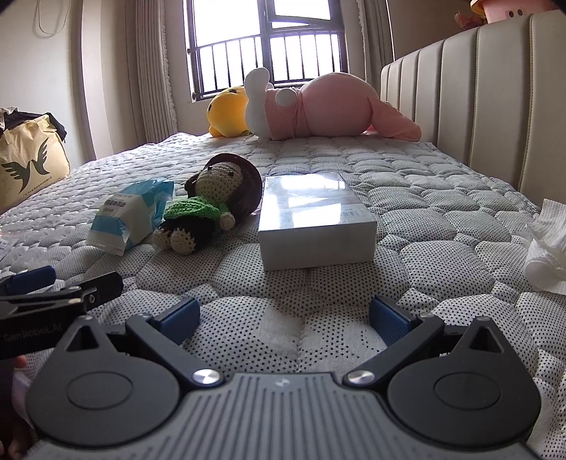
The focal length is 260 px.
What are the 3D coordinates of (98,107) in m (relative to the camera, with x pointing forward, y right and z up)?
(1.467, -1.411, 1.000)

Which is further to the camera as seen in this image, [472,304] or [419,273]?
[419,273]

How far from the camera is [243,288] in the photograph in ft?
0.563

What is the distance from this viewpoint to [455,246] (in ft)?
0.608

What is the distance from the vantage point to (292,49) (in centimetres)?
180.6

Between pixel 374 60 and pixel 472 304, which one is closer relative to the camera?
pixel 472 304

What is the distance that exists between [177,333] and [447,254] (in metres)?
0.193

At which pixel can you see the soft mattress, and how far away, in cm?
[442, 212], 25.1 cm

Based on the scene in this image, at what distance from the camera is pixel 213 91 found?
202.6cm

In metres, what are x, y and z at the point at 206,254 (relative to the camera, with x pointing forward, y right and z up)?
(0.220, -0.065, -0.014)

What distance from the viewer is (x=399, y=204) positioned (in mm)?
276

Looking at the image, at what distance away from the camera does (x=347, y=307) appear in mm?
149

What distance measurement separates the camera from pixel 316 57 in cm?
182.2

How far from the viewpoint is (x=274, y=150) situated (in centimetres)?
61.4

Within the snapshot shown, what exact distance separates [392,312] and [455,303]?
6.5 centimetres

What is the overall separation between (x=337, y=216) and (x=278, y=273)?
0.057 metres

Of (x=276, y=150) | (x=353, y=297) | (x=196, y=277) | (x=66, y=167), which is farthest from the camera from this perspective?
(x=66, y=167)

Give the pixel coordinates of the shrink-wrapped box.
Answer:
[314,219]

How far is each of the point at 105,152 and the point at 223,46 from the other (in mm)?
1345
